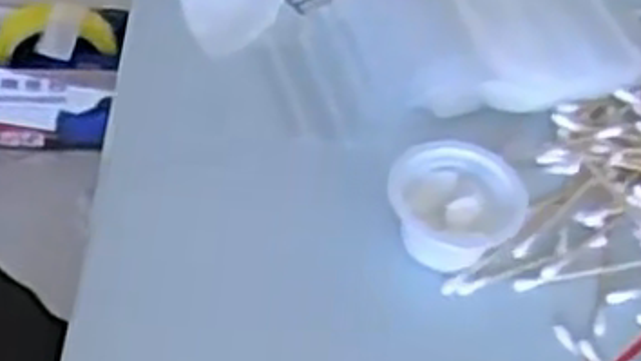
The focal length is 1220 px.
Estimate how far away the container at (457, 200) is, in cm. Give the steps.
Edge pixels: (387, 199), (528, 199)
Actual span ~ 5.6 cm
Apparent span = 528 - 387 = 141 px
Distance from the camera = focal length * actual span / apparent span = 1220 * 5.6 / 141 = 48.5 cm
